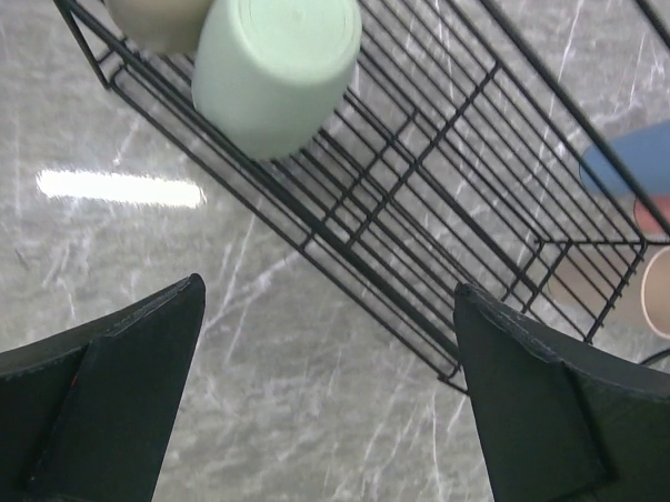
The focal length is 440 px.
### Suppose a robot labels objects in order along a horizontal pass, and the pale-green cup at (281, 34) gets a later label than the beige cup at (661, 297). Did it start at the right or left?
Right.

### Is it wrong to say the beige cup at (661, 297) isn't to the left of the pale-green cup at (281, 34)?
No.

### If the beige cup at (661, 297) gets picked up only if it is not closer to the camera than the pale-green cup at (281, 34), does the beige cup at (661, 297) get picked up?
Yes.

